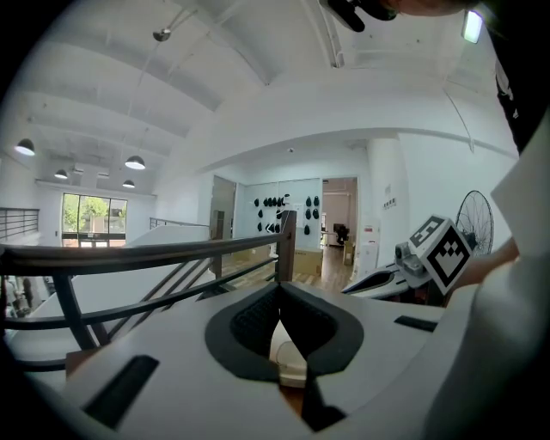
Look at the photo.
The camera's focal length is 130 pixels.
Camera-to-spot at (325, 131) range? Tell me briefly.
That's 118 centimeters.
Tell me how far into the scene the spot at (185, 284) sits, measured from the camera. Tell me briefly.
It's 160 centimeters away.
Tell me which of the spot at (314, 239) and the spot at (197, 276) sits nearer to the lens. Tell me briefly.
The nearer one is the spot at (197, 276).
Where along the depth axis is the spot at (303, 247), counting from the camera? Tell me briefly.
Depth: 297 centimeters.
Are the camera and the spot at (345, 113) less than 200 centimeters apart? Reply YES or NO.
YES.
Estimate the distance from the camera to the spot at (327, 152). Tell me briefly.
That's 297 centimeters.
